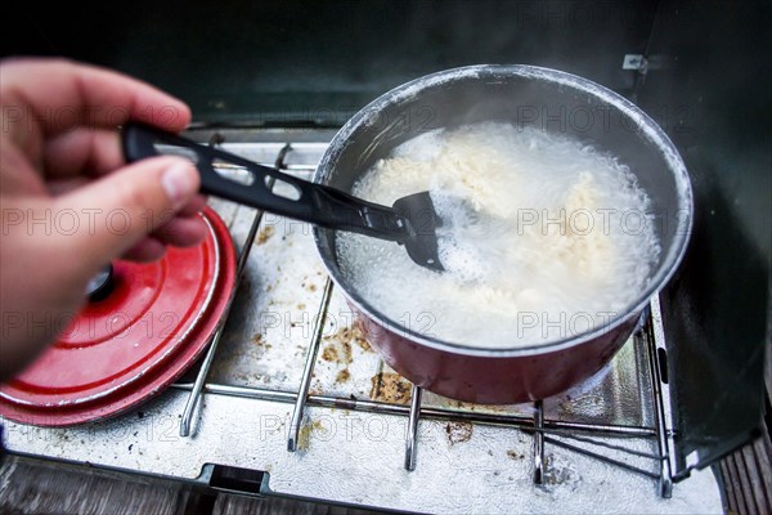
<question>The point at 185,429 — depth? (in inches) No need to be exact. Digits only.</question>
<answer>18</answer>
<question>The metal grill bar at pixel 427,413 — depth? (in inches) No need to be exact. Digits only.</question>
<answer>17</answer>
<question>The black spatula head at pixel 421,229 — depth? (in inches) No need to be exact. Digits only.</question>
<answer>17</answer>
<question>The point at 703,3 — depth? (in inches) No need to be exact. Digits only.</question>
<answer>18</answer>
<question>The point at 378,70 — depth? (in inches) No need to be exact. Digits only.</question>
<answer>22</answer>
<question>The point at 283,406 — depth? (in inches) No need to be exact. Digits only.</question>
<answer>18</answer>
